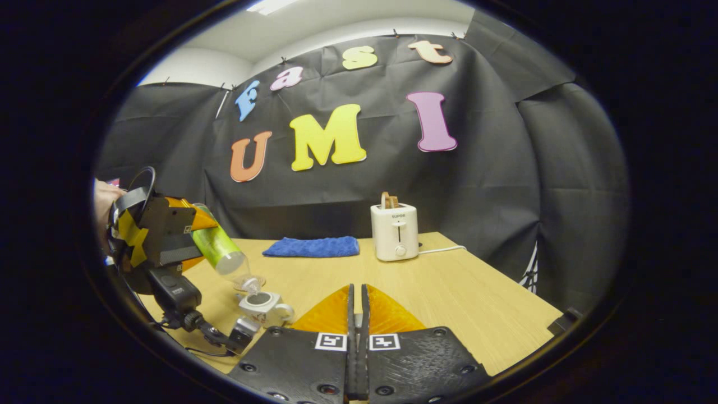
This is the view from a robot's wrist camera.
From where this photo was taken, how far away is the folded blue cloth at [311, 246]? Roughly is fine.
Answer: ~24 inches
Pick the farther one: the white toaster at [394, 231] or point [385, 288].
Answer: the white toaster at [394, 231]
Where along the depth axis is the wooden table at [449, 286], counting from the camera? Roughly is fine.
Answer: ~12 inches
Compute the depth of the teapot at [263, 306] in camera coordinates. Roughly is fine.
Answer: ~7 inches
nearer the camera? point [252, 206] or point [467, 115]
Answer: point [467, 115]
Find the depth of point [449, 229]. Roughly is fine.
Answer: ~26 inches
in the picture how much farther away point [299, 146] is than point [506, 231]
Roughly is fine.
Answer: ~9 inches
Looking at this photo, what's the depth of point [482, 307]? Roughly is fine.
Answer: ~8 inches
